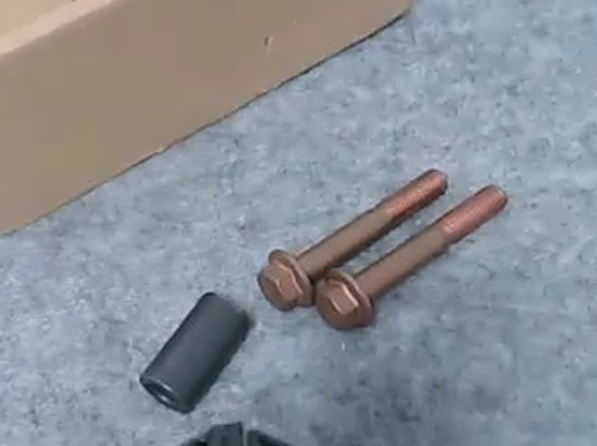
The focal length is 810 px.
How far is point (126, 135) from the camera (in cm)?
28.4
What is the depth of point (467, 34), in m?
0.320
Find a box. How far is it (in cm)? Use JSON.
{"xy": [173, 51], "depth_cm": 27.0}
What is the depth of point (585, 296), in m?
0.252
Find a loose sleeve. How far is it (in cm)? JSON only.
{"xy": [198, 350], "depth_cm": 23.5}
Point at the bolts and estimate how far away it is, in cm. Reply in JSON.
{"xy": [407, 255], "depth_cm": 25.4}
